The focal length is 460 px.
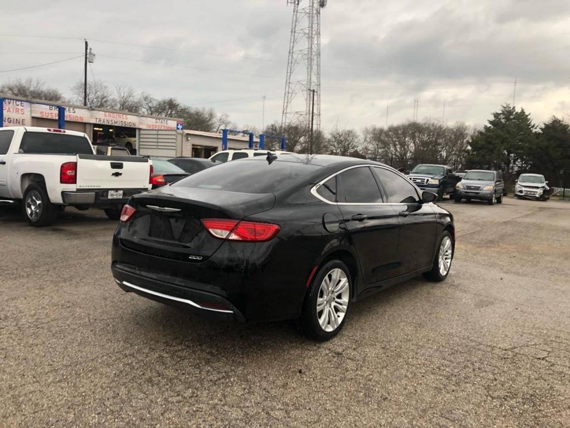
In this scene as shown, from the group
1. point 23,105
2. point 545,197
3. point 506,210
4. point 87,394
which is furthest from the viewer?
point 545,197

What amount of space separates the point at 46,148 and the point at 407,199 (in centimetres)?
764

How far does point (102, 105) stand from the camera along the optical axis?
192 feet

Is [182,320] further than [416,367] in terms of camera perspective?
Yes

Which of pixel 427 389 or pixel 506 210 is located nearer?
pixel 427 389

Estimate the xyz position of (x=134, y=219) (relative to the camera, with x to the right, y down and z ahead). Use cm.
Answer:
(-127, 4, 383)

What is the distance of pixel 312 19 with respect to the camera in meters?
47.2

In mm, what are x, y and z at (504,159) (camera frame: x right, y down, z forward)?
(21120, -5285, 43906)

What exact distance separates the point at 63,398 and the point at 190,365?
2.72ft

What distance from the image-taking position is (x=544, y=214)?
1686cm

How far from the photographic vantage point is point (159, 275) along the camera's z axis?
3492mm

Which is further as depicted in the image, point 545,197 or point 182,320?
point 545,197

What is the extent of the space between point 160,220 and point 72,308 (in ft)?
4.95

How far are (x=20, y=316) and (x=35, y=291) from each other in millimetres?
778

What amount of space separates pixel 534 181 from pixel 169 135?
23469mm

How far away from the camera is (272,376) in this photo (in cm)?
316

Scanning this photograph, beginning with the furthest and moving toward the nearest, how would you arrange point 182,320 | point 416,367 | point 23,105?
point 23,105 → point 182,320 → point 416,367

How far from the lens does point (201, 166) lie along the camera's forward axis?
1338 centimetres

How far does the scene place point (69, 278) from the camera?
533cm

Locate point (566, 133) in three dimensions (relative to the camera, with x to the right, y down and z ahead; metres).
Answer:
(23.35, -6.69, 37.81)

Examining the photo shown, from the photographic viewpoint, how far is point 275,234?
10.8 feet

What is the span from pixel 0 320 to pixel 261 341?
2.29m

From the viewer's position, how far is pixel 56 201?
830 cm
